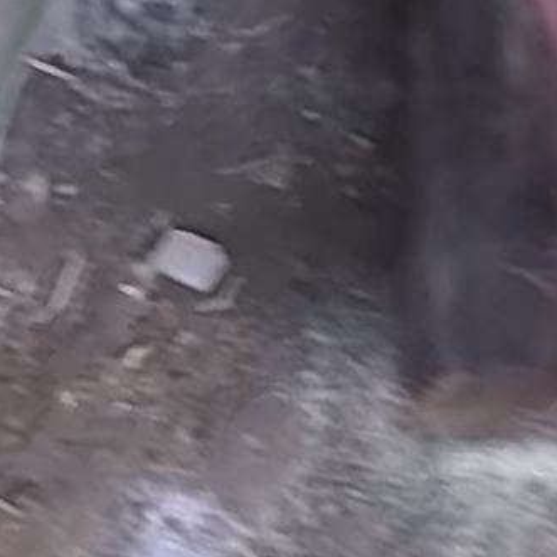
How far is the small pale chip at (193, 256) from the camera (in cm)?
44.6
